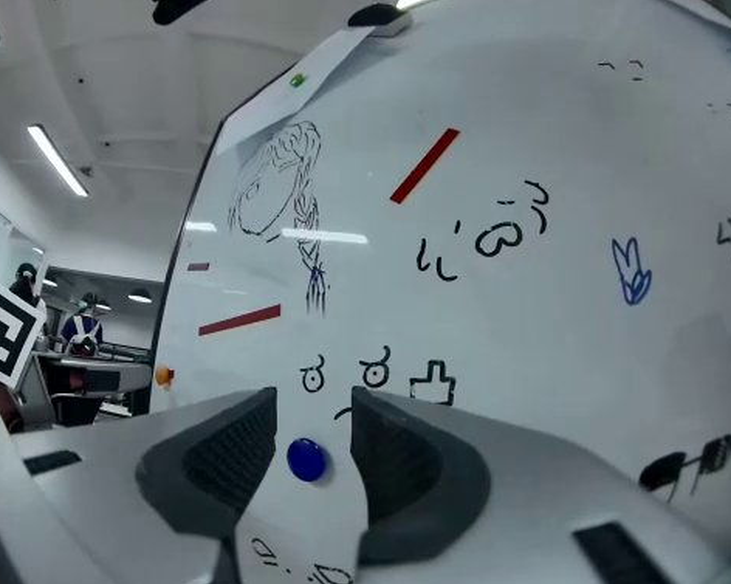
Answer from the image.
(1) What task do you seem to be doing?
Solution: I seem to be handling a round magnet at the whiteboard, either placing it or taking it off.
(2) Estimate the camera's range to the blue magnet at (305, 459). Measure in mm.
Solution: about 133 millimeters
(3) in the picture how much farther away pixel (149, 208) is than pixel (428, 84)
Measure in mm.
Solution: about 2583 millimeters
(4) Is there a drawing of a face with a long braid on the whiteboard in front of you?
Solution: Yes, a face with a long braid is drawn on the left part of the whiteboard.
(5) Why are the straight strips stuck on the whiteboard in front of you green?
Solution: The straight strips on the whiteboard are not green; they are red.
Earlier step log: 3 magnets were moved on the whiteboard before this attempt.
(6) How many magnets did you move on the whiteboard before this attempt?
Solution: I moved 3 magnets before this attempt.
